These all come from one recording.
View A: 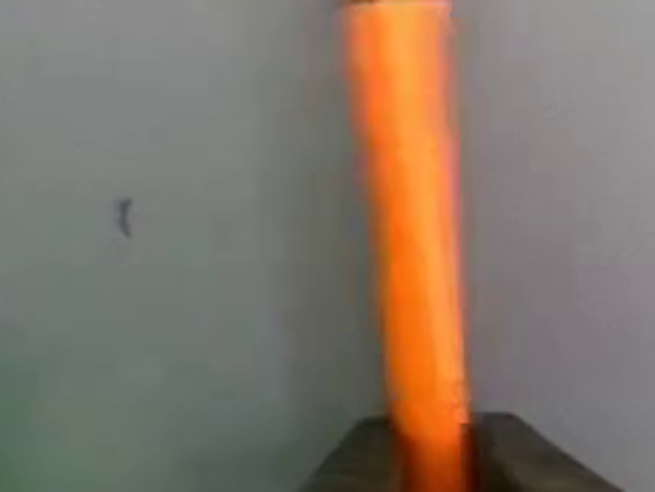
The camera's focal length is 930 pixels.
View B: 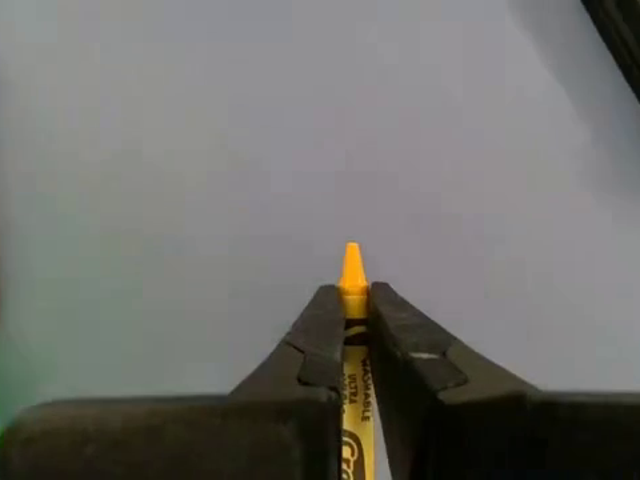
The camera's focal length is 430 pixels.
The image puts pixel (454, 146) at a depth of 157 millimeters.
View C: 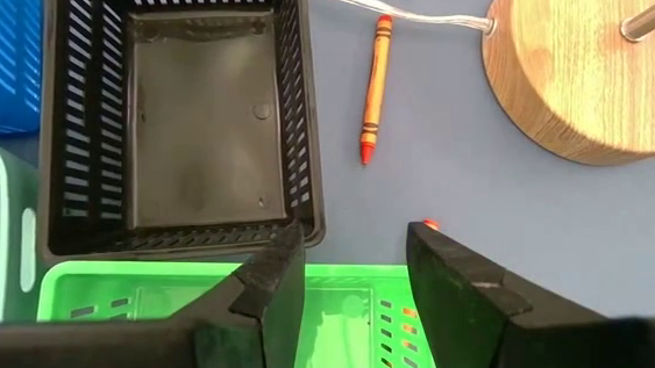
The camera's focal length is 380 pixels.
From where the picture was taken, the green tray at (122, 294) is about 179 millimeters away.
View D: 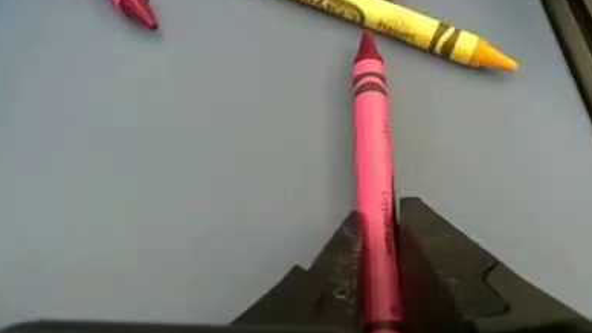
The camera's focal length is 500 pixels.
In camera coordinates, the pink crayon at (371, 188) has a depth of 104 millimeters.
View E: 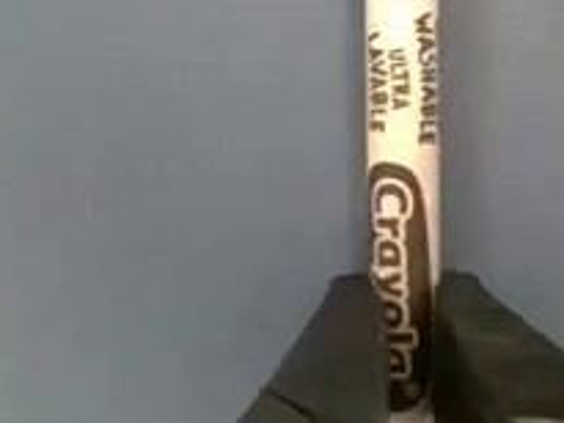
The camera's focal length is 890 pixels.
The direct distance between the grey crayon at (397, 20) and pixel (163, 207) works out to 36 millimeters.
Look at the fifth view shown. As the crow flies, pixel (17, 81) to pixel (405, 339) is 55 millimeters.
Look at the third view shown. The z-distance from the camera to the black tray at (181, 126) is 209 millimeters.
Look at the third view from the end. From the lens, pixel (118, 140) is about 198 millimeters away.
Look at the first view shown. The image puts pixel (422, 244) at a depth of 95 millimeters.
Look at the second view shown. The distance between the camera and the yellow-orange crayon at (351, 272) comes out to 103 millimeters.
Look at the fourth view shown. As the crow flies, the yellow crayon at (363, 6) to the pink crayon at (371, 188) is 59 millimeters.
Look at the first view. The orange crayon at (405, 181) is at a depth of 95 millimeters.
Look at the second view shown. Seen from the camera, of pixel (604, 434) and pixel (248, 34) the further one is pixel (248, 34).
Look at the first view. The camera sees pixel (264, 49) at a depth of 105 millimeters.
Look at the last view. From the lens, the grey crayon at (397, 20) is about 99 millimeters away.
